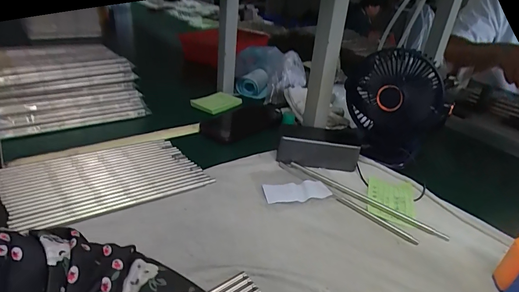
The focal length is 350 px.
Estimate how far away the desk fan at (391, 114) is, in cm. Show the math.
Opposite edges: (397, 48), (397, 167)
Actual size ≈ 19.7 cm
Apparent size = 167 − 48 = 119 px
Depth = focal length × actual size ÷ apparent size = 350 × 19.7 ÷ 119 = 57.9 cm
